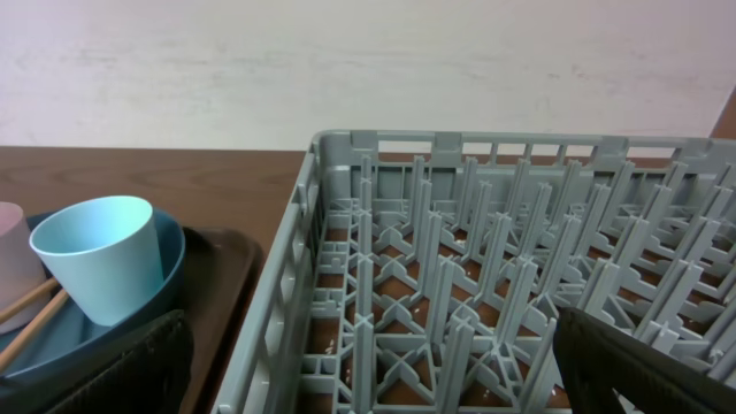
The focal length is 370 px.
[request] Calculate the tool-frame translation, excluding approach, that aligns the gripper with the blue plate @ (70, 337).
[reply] You'd move 22.7 centimeters left and 14.0 centimeters down.
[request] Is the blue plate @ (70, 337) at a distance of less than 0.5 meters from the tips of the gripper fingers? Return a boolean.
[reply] true
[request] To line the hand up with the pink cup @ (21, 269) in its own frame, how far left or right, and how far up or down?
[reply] It's 25.6 centimeters left and 8.7 centimeters down in the gripper's frame.
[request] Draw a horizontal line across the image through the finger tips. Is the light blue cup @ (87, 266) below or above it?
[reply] In the image, the light blue cup @ (87, 266) is above the finger tips.
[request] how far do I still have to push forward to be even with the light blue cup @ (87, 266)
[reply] It's 13.7 centimeters.
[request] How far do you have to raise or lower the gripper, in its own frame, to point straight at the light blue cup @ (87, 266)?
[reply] It's 7.0 centimeters down in the gripper's frame.
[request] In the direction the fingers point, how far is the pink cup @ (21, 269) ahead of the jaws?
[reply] I'd say 15.7 centimeters.
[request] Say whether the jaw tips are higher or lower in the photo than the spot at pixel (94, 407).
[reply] In the photo, the jaw tips appear higher than the spot at pixel (94, 407).
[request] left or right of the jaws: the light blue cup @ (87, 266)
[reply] Left!
